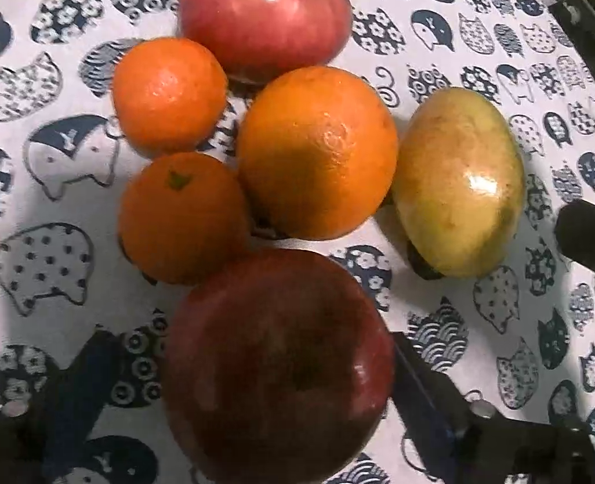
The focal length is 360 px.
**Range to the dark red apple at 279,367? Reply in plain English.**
Roughly 3.0 in.

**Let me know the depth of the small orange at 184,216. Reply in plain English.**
About 4.0 in.

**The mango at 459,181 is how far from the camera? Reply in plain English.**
It's 4.8 in away.

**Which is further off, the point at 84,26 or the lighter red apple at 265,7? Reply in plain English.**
Probably the point at 84,26.

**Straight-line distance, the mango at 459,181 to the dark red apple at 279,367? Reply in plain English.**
Looks like 3.6 in.

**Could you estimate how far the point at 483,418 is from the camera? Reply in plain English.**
Somewhere near 2.7 in.

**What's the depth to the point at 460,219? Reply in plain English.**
4.9 in.

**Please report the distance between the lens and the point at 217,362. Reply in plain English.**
It's 3.0 in away.

